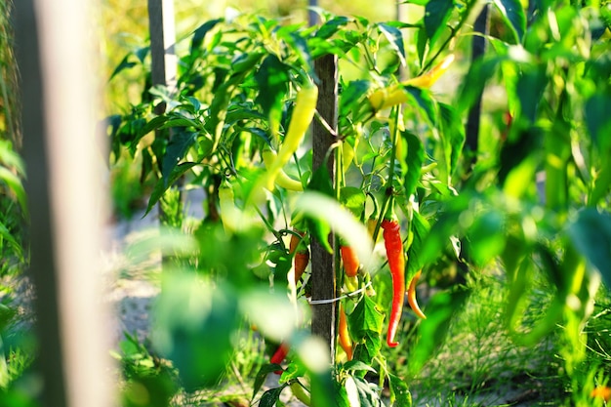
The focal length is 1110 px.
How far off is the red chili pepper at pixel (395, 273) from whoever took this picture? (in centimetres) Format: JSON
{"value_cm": 156.1}
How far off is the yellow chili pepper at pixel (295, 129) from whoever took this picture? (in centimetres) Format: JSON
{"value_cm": 135.6}
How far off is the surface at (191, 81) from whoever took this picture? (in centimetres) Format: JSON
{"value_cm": 199.2}
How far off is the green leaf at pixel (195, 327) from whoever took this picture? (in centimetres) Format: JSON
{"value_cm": 101.8}
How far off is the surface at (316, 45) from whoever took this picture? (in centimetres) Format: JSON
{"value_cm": 135.2}
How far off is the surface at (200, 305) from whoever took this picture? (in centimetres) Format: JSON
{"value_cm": 102.9}
